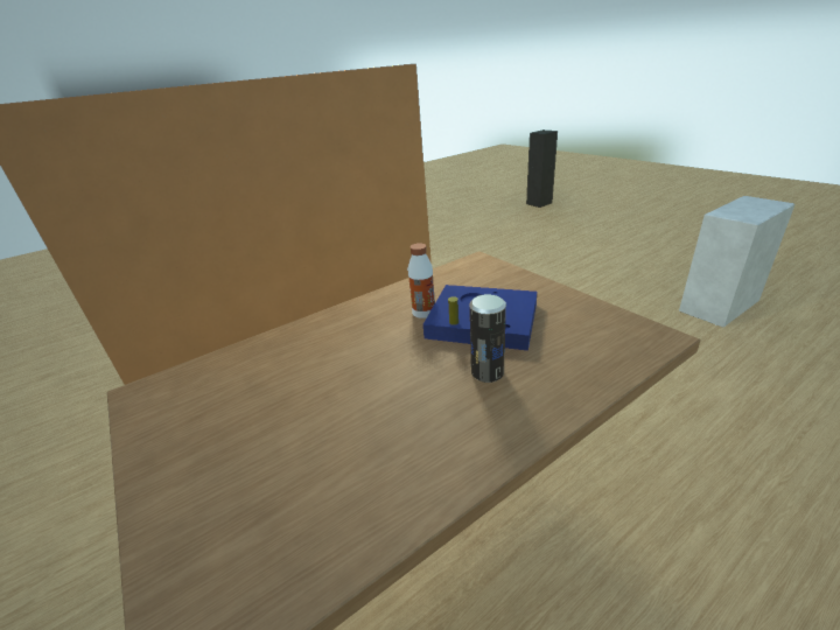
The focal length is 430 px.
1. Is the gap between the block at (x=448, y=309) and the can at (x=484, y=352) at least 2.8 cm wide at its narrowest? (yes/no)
yes
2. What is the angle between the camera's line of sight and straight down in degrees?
59
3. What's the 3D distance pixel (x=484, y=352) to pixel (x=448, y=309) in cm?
19.3
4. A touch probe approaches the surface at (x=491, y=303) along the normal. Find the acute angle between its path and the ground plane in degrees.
88
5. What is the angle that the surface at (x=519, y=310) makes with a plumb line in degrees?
90
